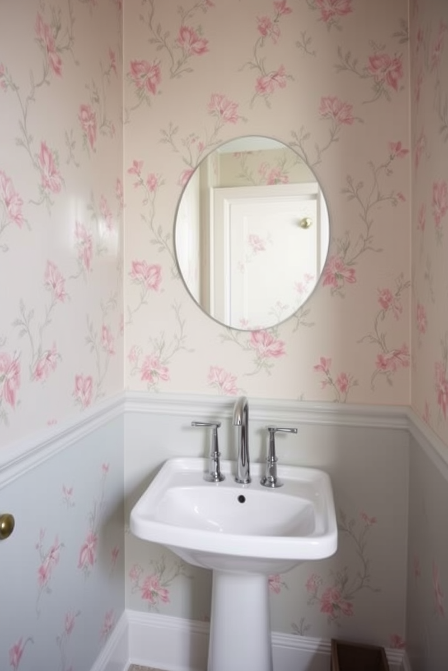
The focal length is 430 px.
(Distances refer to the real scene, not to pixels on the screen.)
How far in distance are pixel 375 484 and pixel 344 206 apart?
86cm

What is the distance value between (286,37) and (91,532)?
5.27 ft

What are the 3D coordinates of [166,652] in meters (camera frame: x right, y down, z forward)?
(-0.20, 1.09, 1.46)

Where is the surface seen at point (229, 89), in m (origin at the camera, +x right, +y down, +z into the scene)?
(0.02, -0.79, 1.36)

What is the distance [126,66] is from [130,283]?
2.37 feet

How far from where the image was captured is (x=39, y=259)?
38.6 inches

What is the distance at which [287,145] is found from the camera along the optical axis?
1.32m

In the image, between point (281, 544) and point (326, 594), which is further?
point (326, 594)

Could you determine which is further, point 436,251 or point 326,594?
point 326,594

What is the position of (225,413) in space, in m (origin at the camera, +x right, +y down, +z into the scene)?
(0.00, 0.25, 1.39)

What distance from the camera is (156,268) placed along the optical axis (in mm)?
1428

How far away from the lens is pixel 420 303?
3.85 ft

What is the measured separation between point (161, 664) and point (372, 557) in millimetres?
821

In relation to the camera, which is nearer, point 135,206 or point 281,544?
point 281,544

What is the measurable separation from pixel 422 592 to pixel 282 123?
1398mm

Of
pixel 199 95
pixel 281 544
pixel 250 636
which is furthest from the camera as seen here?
pixel 199 95

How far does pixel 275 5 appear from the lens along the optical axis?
1318mm

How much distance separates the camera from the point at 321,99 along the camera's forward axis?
1301mm

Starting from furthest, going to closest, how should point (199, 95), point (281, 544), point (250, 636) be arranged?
point (199, 95) > point (250, 636) > point (281, 544)

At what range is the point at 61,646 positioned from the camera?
1083 mm

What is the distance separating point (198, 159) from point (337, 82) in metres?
0.48

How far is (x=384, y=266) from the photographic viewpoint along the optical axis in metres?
1.29

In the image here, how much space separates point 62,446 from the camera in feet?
3.52
